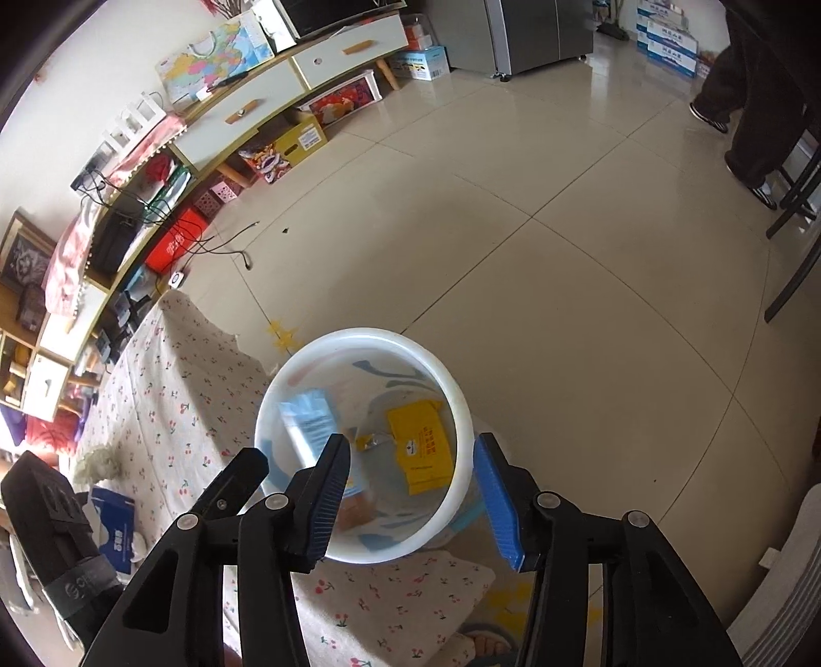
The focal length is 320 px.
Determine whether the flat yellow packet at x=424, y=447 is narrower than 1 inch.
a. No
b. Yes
a. No
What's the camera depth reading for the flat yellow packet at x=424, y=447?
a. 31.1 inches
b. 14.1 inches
b. 14.1 inches
